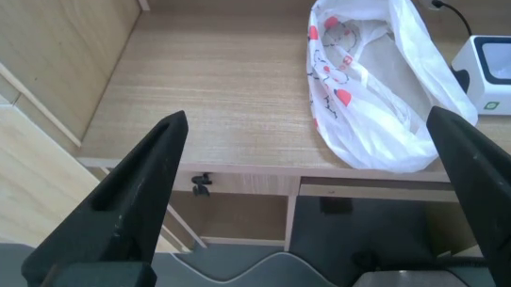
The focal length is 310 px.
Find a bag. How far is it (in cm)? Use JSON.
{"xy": [371, 99], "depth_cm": 38.2}
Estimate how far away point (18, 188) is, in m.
0.529
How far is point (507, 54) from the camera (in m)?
0.451
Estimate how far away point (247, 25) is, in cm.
56.4
